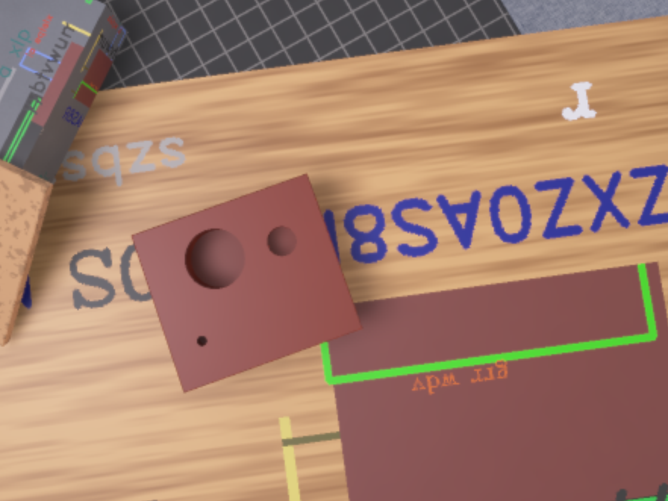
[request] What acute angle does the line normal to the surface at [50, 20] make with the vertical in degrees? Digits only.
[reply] 0
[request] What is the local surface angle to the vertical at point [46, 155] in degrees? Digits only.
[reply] 0
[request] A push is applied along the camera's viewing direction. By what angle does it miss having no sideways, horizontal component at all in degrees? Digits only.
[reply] 3
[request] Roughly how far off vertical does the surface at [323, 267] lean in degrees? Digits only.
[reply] 90
